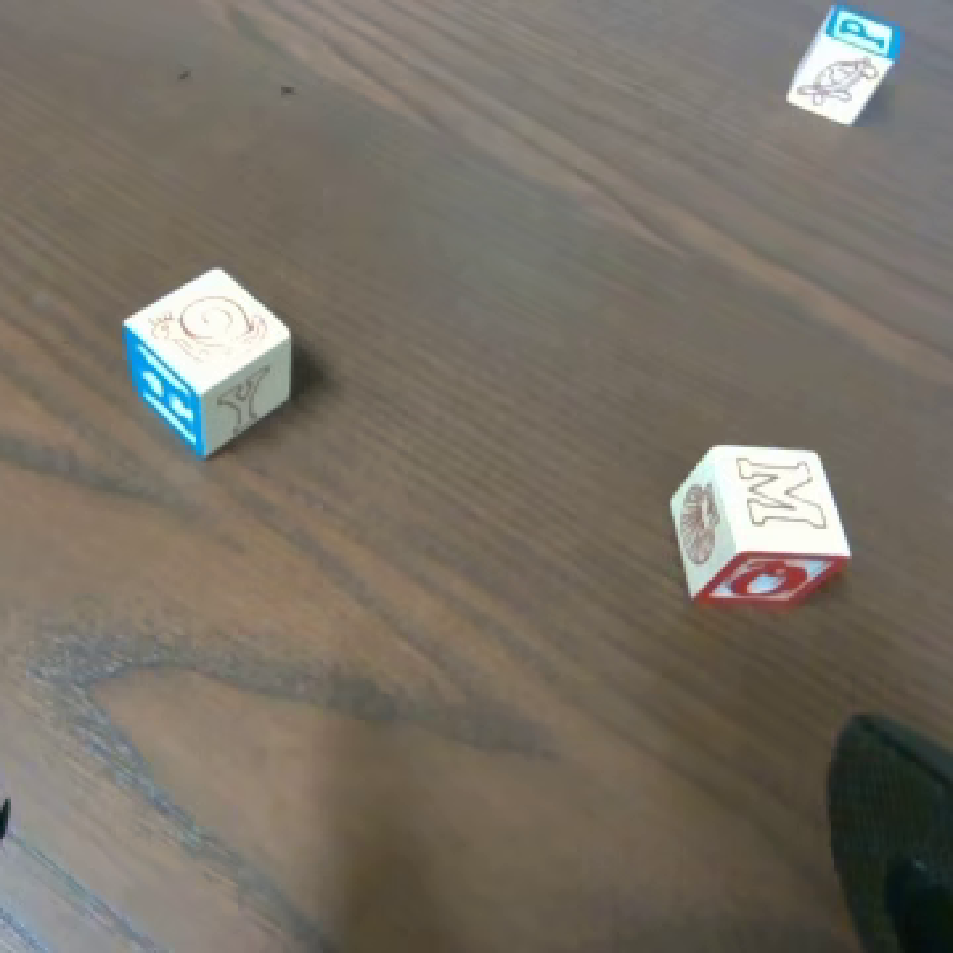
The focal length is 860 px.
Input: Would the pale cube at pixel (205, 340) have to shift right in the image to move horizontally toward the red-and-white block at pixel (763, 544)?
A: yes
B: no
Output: A
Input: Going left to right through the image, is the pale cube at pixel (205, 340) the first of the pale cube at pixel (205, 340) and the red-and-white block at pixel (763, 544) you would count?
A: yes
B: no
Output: A
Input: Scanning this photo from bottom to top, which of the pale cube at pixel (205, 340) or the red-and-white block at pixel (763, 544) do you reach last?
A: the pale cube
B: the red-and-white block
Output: A
